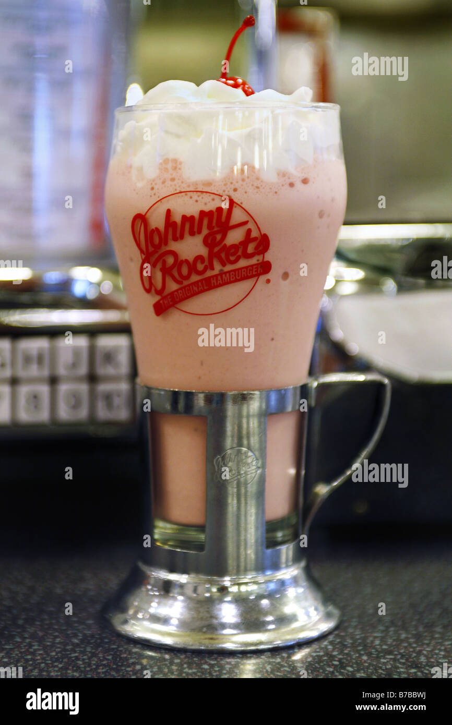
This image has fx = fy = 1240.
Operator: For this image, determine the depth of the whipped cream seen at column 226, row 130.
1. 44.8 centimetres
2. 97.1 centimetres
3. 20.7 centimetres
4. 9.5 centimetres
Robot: 1
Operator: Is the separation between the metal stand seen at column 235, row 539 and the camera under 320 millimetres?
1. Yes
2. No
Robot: 2
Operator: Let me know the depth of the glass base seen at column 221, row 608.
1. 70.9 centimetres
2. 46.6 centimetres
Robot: 2
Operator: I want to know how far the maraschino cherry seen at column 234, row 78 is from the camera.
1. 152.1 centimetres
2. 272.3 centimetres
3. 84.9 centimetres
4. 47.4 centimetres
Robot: 4
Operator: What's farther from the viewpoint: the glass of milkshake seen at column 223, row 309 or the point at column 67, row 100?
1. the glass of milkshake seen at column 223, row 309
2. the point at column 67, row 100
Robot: 2
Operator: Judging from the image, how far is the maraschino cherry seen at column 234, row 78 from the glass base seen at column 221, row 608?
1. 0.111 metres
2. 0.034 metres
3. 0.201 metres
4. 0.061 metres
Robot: 3
